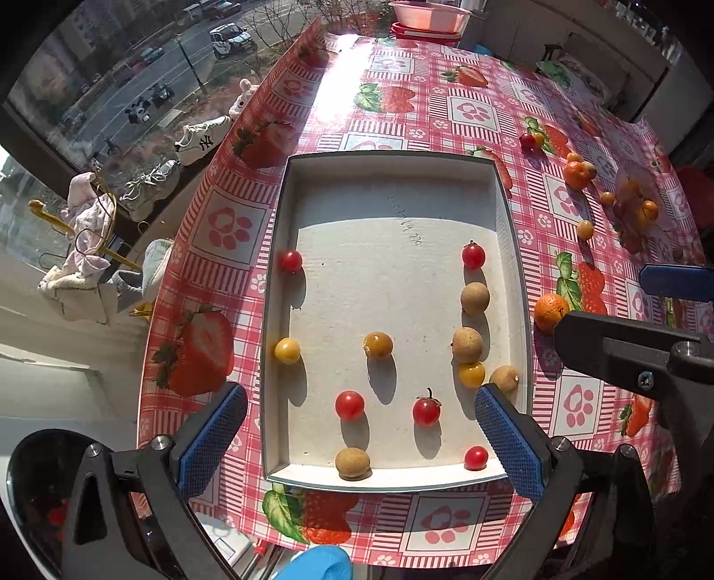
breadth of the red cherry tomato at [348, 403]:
2.2 cm.
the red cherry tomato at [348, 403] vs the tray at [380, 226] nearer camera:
The red cherry tomato.
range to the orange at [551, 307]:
19.8 cm.
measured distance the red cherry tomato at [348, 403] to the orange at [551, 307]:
19.0 cm.
